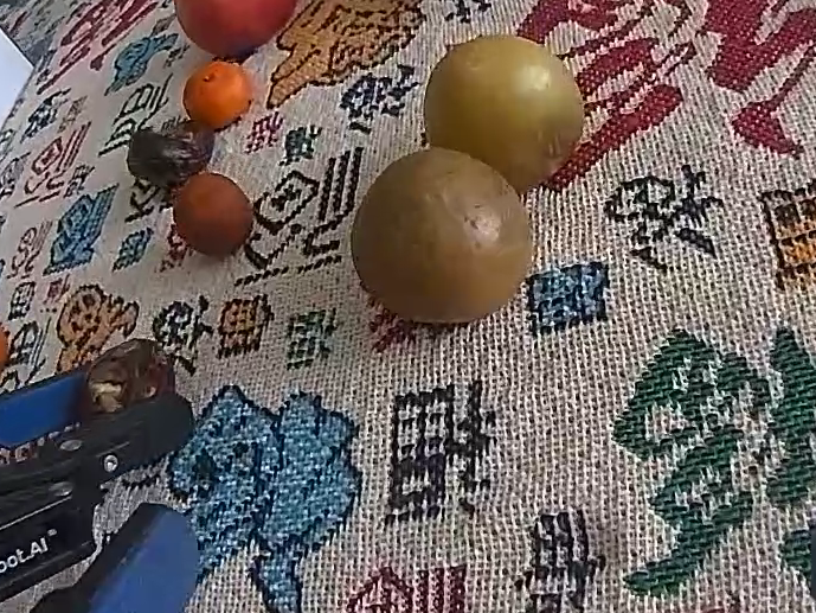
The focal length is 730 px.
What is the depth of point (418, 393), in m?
0.204
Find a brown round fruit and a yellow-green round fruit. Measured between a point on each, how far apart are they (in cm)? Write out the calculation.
Brown round fruit: pixel (439, 235), depth ≈ 18.1 cm
Yellow-green round fruit: pixel (499, 101), depth ≈ 20.2 cm
Difference in the image plane ≈ 4.3 cm
Depth difference = 20.2 - 18.1 = 2.1 cm
Straight-line distance = √(difference in the image plane² + depth difference²) = √(4.3² + 2.1²) = 4.8 cm
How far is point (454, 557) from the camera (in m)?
0.173
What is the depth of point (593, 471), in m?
0.174
